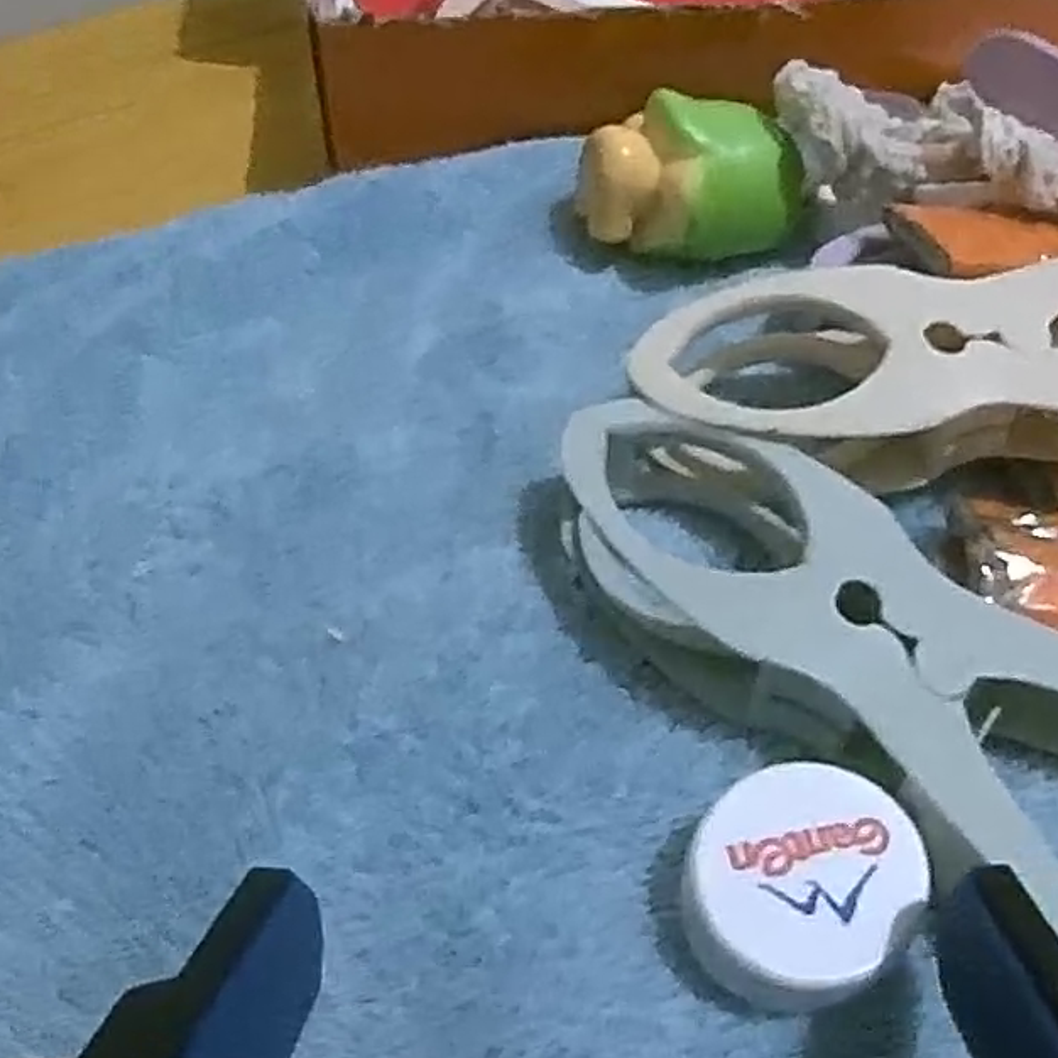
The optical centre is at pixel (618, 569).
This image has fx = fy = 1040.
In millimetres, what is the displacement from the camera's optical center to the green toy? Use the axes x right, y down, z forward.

13, -85, 190

